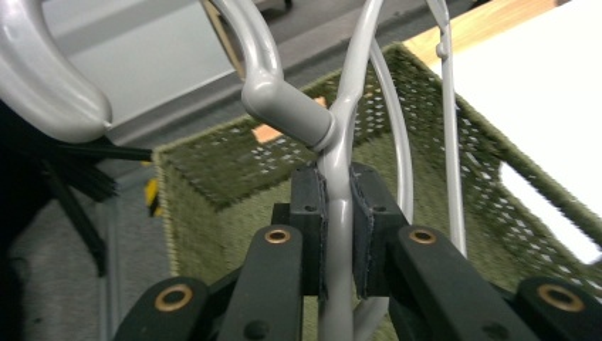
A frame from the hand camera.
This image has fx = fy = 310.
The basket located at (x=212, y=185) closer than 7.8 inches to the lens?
No
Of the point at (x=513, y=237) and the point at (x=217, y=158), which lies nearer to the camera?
The point at (x=513, y=237)
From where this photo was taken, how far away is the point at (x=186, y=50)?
Around 49.6 inches
